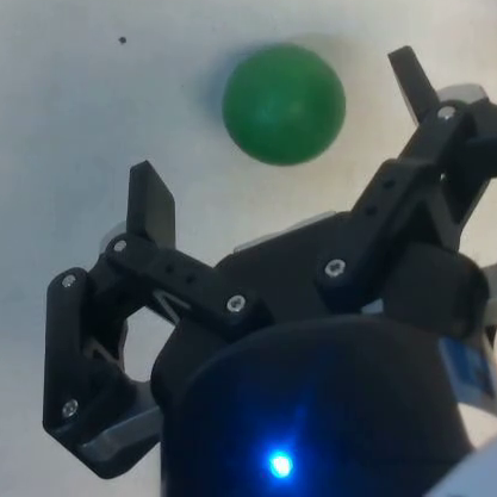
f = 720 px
The true width of the ball is 4 cm.
In this image, the depth of the ball is roughly 24 cm.
